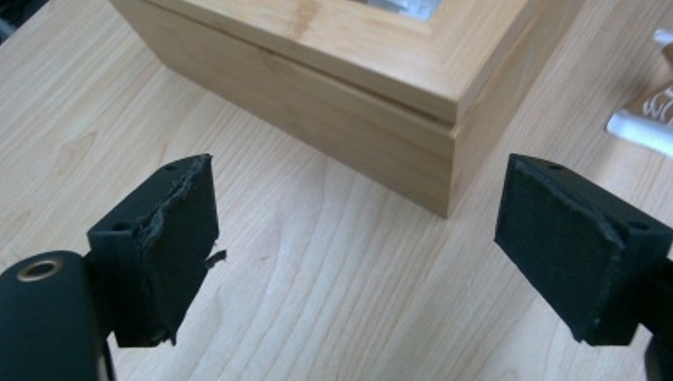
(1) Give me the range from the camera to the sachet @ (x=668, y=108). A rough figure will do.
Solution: Looks like 17 cm.
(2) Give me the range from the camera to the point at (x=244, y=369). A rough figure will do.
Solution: Looks like 18 cm.
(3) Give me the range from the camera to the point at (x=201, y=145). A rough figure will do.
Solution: Looks like 24 cm.
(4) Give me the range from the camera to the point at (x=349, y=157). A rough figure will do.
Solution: Looks like 20 cm.
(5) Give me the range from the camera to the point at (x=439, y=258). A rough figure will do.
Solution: Looks like 18 cm.
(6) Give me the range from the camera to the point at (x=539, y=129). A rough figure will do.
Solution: Looks like 19 cm.
